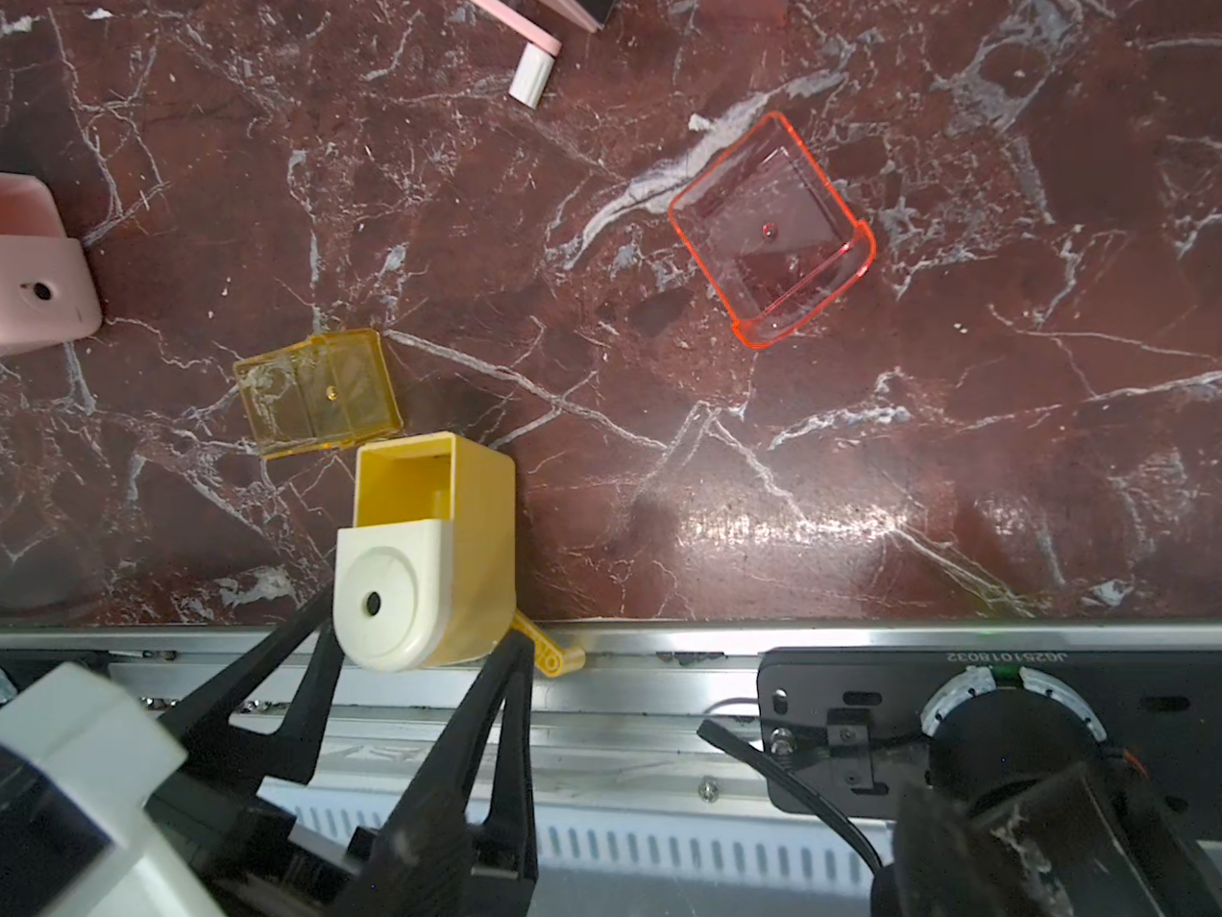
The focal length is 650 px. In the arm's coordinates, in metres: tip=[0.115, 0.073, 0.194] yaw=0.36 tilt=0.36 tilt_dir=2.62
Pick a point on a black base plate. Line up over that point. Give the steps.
Black base plate: pixel (1187, 706)
Spot straight below the gripper: (788, 495)
Offset right in the picture ≈ 0.156 m
Offset up in the picture ≈ -0.067 m
Picture right, in the arm's axes = (cos(yaw), sin(yaw)) = (cos(0.36), sin(0.36)) = (0.936, 0.352)
Picture up, in the arm's axes = (-sin(yaw), cos(yaw)) = (-0.352, 0.936)
Move = offset right × picture right + offset up × picture up = 0.156 × (0.936, 0.352) + (-0.067) × (-0.352, 0.936) = (0.170, -0.008) m
New position = tip + move = (0.115, 0.073) + (0.170, -0.008) = (0.285, 0.065) m
Distance to move = √(0.170² + (-0.008)²) = 0.170 m
Lined up already (within 0.02 m)? 0.170 ≥ 0.02, so no
